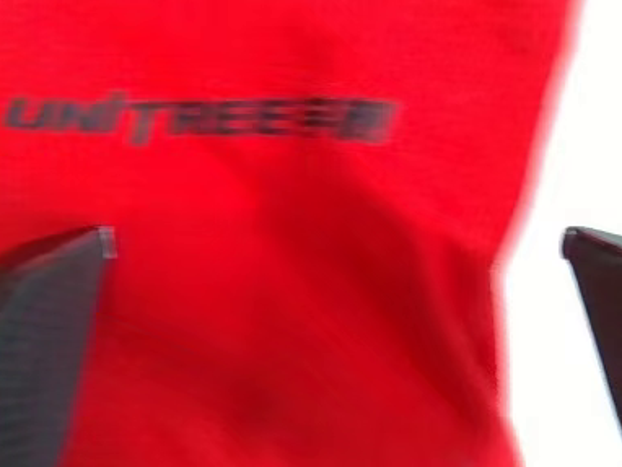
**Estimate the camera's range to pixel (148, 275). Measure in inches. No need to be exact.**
approx. 4 in

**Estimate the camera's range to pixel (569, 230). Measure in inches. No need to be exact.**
approx. 4 in

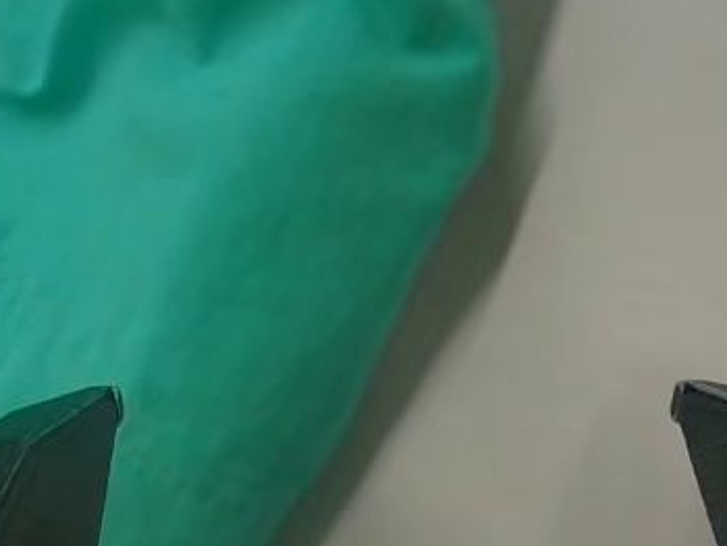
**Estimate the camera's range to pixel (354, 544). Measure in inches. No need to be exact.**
approx. 5 in

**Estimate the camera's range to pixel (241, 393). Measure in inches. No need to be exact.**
approx. 5 in

